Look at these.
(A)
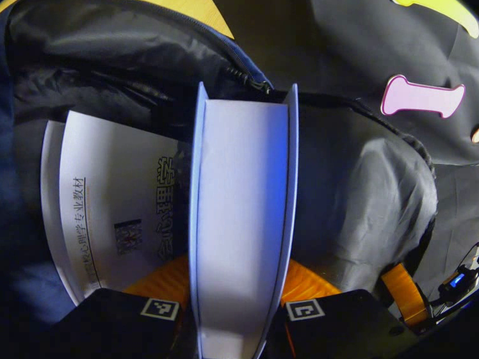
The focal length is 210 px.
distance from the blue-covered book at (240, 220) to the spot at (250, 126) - 0.05 meters
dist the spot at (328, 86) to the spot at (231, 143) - 0.50 meters
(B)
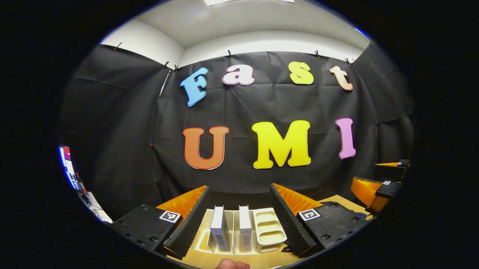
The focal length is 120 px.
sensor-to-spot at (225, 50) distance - 0.75 meters
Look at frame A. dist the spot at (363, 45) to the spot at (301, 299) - 0.47 meters
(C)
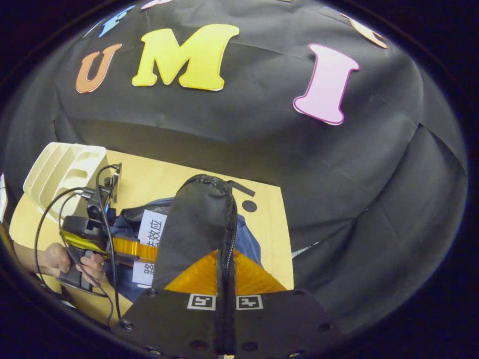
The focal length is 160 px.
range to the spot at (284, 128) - 0.49 meters
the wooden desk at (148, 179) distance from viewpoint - 0.56 meters
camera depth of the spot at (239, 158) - 0.60 meters
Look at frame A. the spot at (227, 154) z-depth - 0.09 meters
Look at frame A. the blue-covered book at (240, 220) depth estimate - 0.09 meters
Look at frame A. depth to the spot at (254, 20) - 0.29 meters
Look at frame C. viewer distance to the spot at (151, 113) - 0.51 meters
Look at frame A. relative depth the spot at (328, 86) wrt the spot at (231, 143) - 0.35 meters
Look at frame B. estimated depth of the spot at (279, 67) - 0.62 meters
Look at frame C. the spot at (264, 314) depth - 0.05 meters
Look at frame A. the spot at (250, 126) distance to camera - 0.09 meters
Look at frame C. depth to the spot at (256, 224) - 0.51 meters
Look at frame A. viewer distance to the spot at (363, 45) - 0.27 meters
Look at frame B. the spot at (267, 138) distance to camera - 0.61 meters
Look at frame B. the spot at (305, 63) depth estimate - 0.57 meters
